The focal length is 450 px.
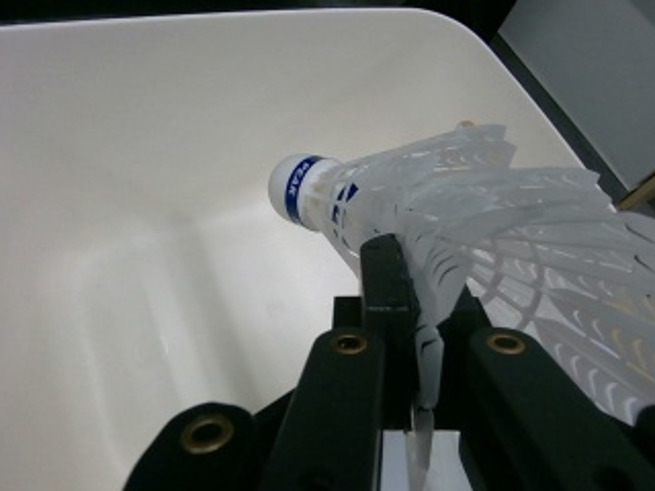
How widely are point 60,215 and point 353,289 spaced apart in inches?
6.97

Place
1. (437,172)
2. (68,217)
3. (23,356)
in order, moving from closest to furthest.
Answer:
(437,172)
(23,356)
(68,217)

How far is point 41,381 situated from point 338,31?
8.78 inches

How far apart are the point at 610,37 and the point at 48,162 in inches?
56.45

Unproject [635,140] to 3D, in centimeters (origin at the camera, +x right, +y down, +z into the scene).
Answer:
(89.1, -30.6, 121.0)

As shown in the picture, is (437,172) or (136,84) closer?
(437,172)

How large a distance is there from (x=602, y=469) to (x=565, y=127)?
1.578 m

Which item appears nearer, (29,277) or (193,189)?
(29,277)

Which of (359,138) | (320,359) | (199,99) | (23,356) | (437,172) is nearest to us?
(320,359)

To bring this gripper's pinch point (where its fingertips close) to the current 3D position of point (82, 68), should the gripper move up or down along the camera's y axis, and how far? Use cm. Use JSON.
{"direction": "up", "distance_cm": 8.1}

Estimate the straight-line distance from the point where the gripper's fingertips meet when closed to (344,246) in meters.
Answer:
0.018

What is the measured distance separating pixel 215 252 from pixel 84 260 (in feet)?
0.246

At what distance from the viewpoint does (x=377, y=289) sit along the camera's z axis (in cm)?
8.2

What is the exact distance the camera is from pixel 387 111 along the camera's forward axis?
0.291 meters

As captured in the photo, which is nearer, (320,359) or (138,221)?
(320,359)

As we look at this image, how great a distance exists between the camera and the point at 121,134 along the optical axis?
0.234 metres

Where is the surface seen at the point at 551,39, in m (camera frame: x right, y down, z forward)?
(0.699, -0.642, 1.325)

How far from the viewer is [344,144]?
1.022 ft

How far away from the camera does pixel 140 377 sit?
0.254 m

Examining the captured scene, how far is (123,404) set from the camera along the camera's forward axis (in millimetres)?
246

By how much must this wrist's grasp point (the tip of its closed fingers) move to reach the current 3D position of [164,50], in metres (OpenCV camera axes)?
(-0.090, -0.094, 0.092)

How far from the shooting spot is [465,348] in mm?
76

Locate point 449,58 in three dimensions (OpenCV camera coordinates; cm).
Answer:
(7.1, -10.8, 25.1)

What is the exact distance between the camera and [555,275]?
0.107 meters

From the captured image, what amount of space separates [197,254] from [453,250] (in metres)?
0.232

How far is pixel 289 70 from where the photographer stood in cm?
24.1

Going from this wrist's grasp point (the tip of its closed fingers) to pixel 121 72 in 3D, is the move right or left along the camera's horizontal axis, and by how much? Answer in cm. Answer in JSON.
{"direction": "left", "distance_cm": 10.9}
